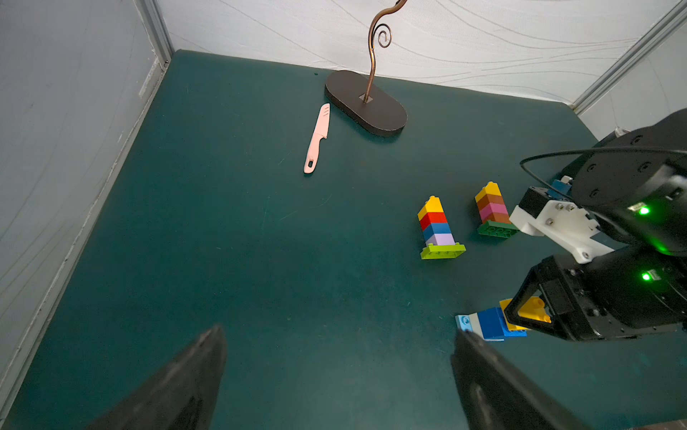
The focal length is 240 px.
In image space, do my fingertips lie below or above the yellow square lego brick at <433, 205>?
Below.
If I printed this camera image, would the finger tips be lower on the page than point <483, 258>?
Yes.
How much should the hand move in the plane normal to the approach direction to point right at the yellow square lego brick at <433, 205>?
Right by 6.4 inches, then down by 3.7 inches.
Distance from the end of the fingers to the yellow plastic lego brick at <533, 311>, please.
Around 10.9 inches.
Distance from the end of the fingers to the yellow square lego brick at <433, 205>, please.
Around 14.3 inches.
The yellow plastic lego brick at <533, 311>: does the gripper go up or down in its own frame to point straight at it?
Down.
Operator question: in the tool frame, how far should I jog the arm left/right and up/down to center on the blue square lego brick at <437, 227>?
Right by 6.3 inches, then down by 4.5 inches.
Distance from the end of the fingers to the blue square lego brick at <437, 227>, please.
Around 13.3 inches.
